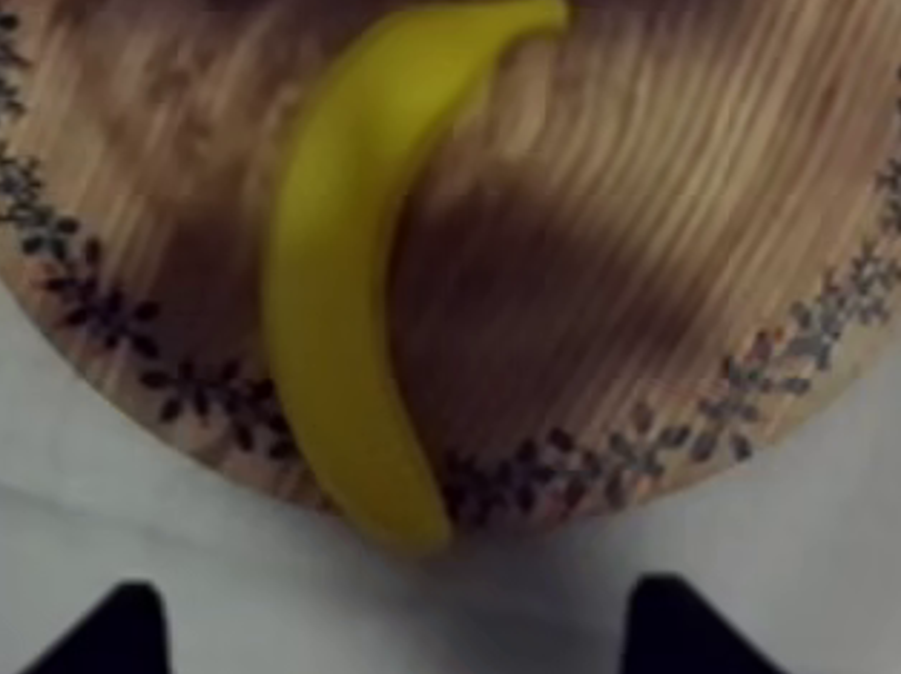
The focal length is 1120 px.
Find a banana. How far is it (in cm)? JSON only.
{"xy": [397, 87], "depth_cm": 26.1}
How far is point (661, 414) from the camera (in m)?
0.293
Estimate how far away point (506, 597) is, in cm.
31.8
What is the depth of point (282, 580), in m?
0.323
